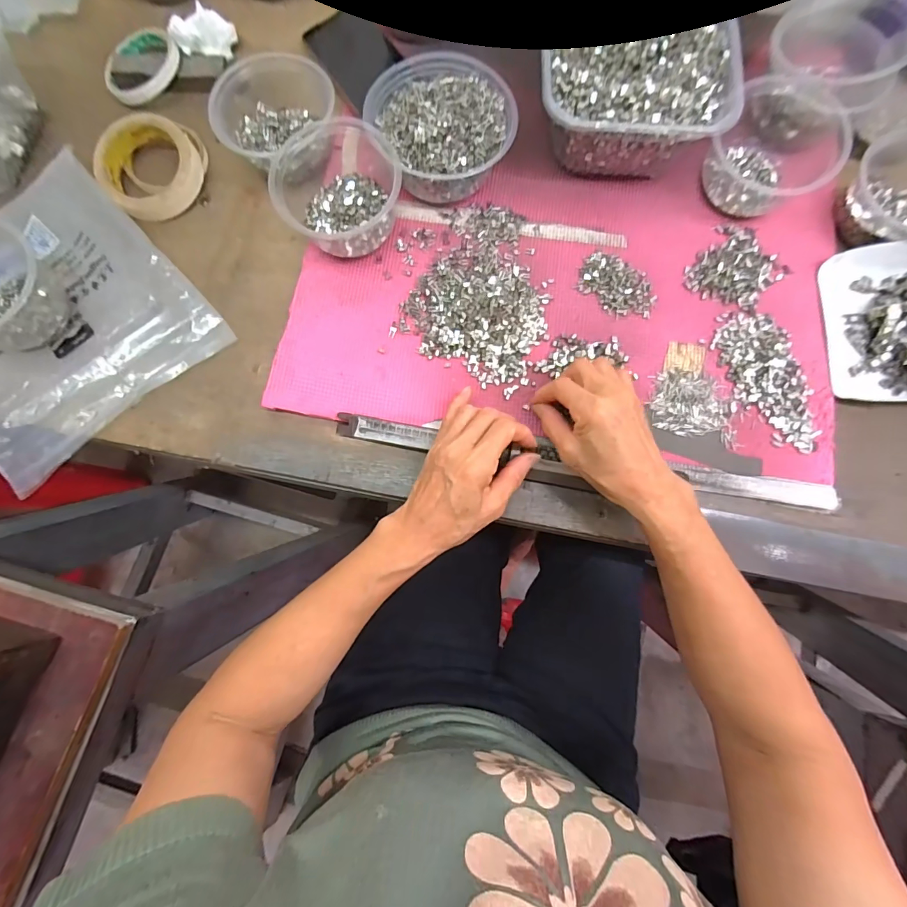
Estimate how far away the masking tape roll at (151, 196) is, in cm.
42.5
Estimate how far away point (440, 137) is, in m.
0.380
